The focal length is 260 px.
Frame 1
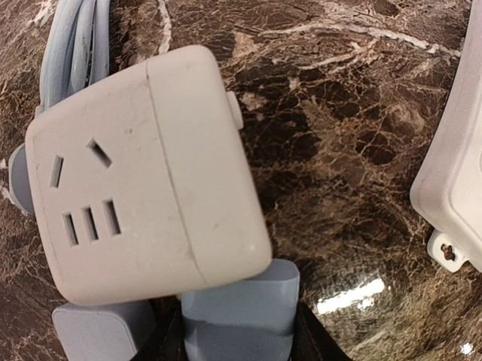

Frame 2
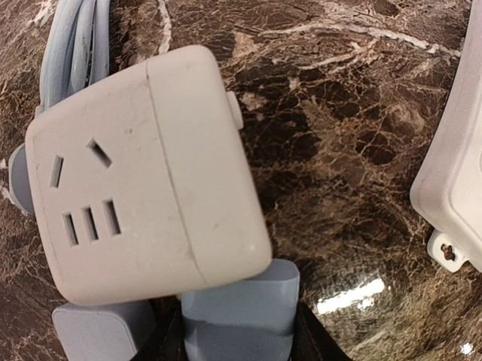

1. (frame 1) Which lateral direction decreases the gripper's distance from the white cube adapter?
left
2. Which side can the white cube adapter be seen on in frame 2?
left
